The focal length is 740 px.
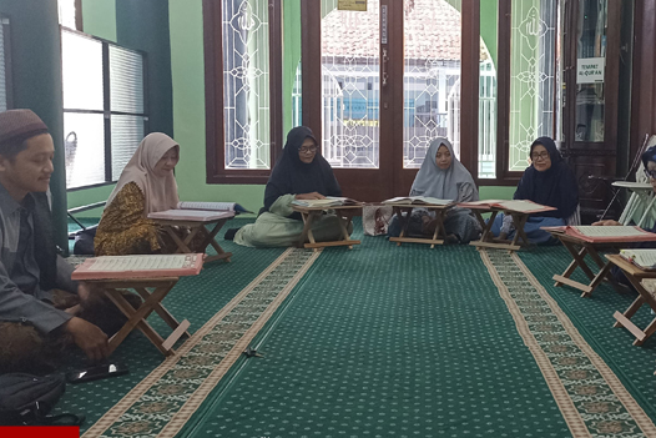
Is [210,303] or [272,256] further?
[272,256]

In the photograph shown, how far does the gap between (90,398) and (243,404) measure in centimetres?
51

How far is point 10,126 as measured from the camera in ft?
8.68

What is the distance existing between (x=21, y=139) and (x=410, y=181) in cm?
507

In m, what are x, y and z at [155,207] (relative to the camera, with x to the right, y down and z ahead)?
(-1.08, -0.07, 4.74)

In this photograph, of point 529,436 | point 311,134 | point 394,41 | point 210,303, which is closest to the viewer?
point 529,436

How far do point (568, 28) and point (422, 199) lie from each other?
2.15m

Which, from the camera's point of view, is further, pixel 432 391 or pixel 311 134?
pixel 311 134

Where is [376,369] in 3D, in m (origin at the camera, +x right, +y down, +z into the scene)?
(0.18, 0.55, 2.70)

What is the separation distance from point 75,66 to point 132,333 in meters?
3.08

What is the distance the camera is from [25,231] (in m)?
2.85

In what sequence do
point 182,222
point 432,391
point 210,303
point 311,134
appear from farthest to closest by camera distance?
1. point 311,134
2. point 182,222
3. point 210,303
4. point 432,391

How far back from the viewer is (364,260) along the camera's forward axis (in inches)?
197

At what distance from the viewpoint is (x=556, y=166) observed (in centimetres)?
548

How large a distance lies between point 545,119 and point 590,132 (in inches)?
42.6

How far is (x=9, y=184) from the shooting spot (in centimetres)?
275

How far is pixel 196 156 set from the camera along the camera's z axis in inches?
296

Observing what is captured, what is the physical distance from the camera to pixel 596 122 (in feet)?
20.1

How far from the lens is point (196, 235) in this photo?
4.99 meters

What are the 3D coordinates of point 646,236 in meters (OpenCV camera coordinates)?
(1.46, 0.08, 3.30)

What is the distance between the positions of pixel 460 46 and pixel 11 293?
5505 mm

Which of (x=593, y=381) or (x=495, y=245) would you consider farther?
(x=495, y=245)

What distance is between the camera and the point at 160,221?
15.2ft
